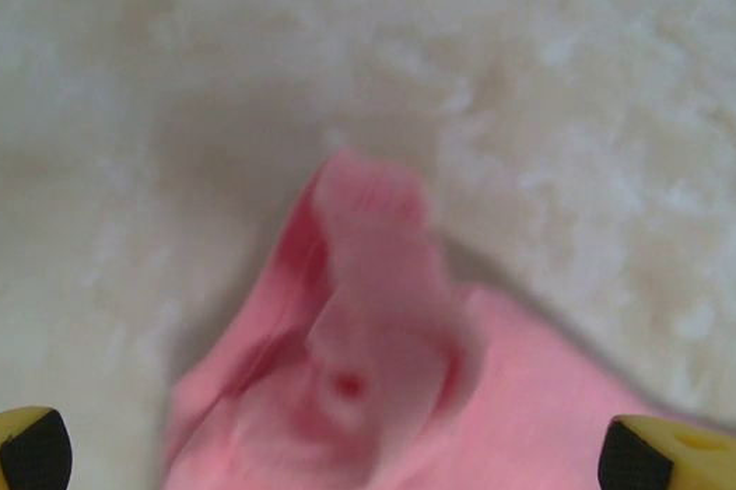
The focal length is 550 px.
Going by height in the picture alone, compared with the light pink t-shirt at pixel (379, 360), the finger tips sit lower.
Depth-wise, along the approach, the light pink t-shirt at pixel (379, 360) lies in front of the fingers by 6cm.
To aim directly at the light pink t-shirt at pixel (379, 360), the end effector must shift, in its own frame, down.
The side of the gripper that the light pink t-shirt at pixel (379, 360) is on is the right.
